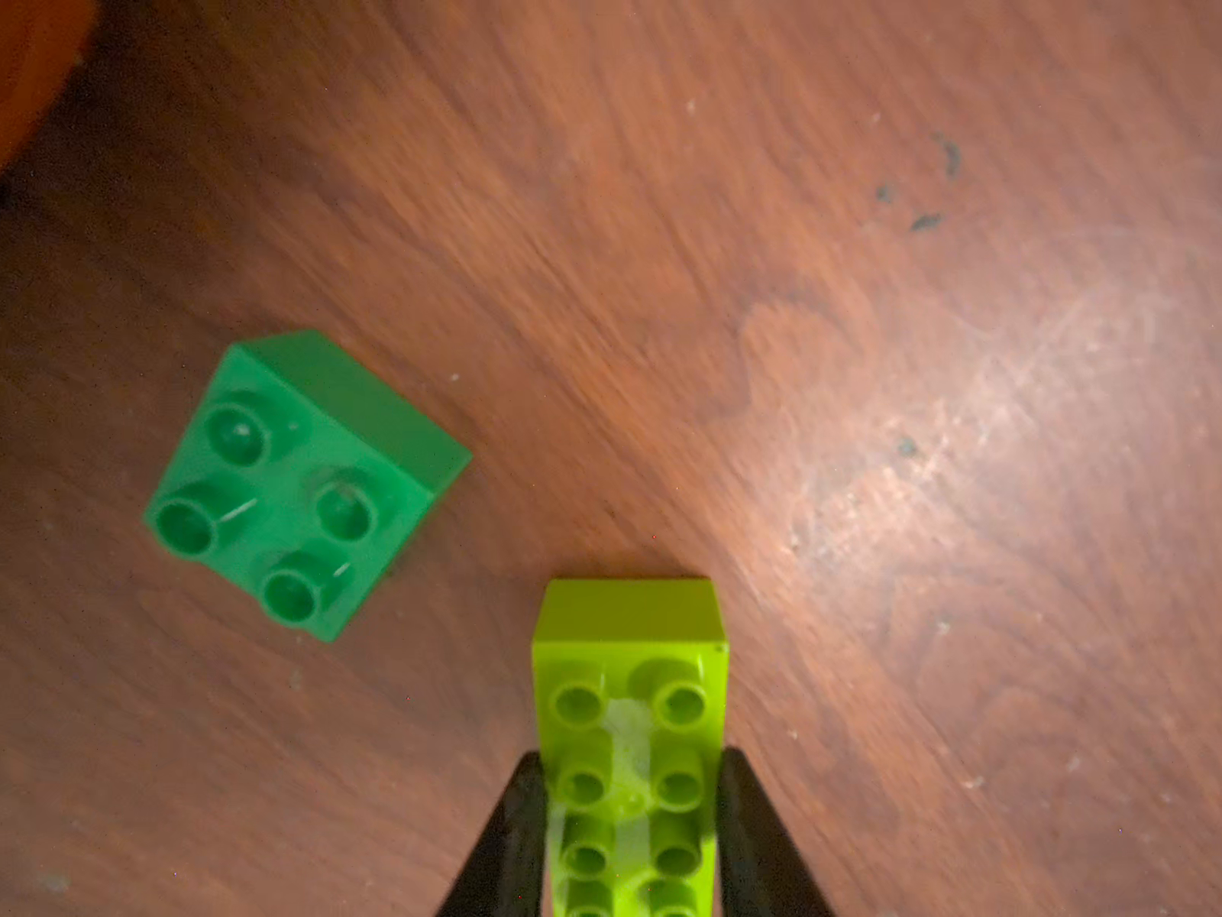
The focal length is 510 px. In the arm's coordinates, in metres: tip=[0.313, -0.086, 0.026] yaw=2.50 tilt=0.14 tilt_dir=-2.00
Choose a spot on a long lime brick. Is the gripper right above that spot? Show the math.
Long lime brick: at (626, 633)
Going straight down, the gripper lands at: (637, 763)
Gap right in the picture ≈ -0.001 m
Gap up in the picture ≈ 0.028 m
Picture right, in the arm's axes = (cos(yaw), sin(yaw)) = (cos(2.50), sin(2.50)) = (-0.801, 0.598)
Picture up, in the arm's axes = (-sin(yaw), cos(yaw)) = (-0.598, -0.801)
Move = gap right × picture right + gap up × picture up = -0.001 × (-0.801, 0.598) + 0.028 × (-0.598, -0.801) = (-0.016, -0.023) m
Goal = tip + move = (0.313, -0.086) + (-0.016, -0.023) = (0.297, -0.109) m
Length of the move = √((-0.016)² + (-0.023)²) = 0.028 m
Lined up (within 0.02 m)? 0.028 ≥ 0.02, so no
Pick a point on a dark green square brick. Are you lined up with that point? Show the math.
Dark green square brick: at (302, 484)
Going straight down, the gripper lands at: (637, 763)
Gap right in the picture ≈ -0.049 m
Gap up in the picture ≈ 0.053 m
Picture right, in the arm's axes = (cos(yaw), sin(yaw)) = (cos(2.50), sin(2.50)) = (-0.801, 0.598)
Picture up, in the arm's axes = (-sin(yaw), cos(yaw)) = (-0.598, -0.801)
Move = gap right × picture right + gap up × picture up = -0.049 × (-0.801, 0.598) + 0.053 × (-0.598, -0.801) = (0.008, -0.072) m
Goal = tip + move = (0.313, -0.086) + (0.008, -0.072) = (0.321, -0.158) m
Length of the move = √(0.008² + (-0.072)²) = 0.072 m
Lined up (within 0.02 m)? 0.072 ≥ 0.02, so no
